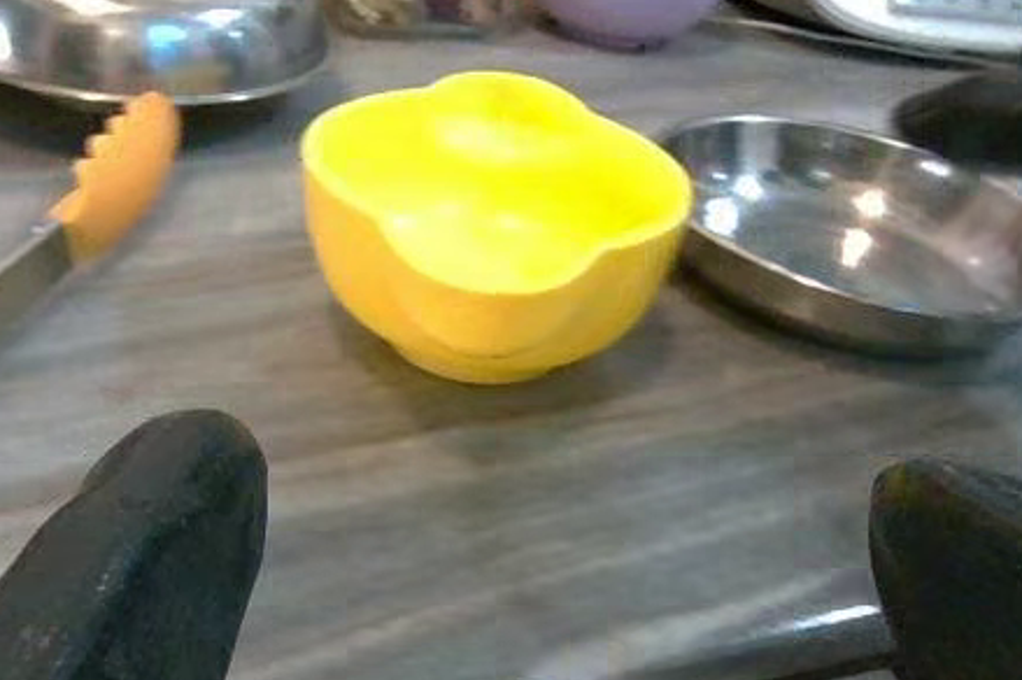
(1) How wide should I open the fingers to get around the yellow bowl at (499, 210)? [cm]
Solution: I'd say 10.9 centimetres.
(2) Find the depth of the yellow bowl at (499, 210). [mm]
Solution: I'd estimate 298 millimetres.
